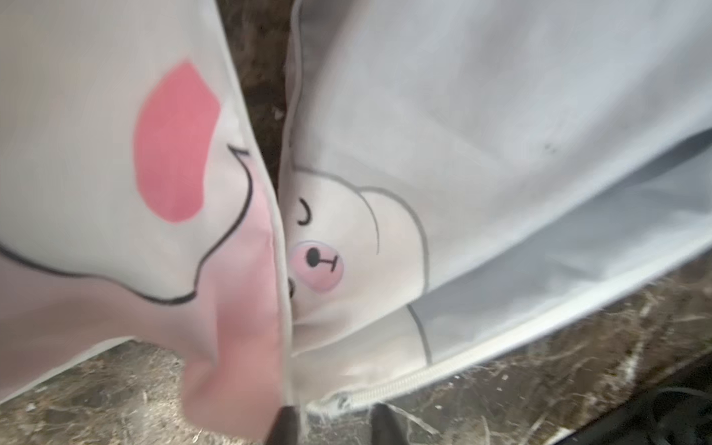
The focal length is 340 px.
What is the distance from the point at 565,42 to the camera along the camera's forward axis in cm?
9.2

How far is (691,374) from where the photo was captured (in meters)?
0.26

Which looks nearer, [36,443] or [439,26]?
[439,26]

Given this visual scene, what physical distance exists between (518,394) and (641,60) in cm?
18.2

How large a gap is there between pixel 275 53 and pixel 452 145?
9.3cm

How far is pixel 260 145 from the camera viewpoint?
15.0 centimetres

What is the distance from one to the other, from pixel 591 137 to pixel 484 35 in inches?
1.67

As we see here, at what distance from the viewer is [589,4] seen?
0.09 metres

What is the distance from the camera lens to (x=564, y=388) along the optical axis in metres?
0.22

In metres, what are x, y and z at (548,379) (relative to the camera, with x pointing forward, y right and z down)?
(0.217, 0.119, 0.092)

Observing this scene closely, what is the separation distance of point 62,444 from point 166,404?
43 mm

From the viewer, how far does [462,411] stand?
0.20 m

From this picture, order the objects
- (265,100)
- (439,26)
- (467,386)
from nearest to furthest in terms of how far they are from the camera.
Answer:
(439,26) → (265,100) → (467,386)

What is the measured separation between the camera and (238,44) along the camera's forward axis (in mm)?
145

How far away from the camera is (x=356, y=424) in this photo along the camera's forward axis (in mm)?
176

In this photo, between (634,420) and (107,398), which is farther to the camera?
(634,420)

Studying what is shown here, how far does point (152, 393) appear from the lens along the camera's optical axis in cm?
14.2

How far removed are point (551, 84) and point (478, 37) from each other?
23 millimetres

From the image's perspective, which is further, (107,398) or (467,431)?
(467,431)

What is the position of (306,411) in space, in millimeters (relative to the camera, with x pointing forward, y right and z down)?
(165, -26, 89)

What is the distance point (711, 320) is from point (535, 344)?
158 mm

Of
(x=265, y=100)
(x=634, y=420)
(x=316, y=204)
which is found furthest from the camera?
(x=634, y=420)

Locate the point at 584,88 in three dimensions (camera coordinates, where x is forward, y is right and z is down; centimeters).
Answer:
(9.6, 6.1, -3.4)
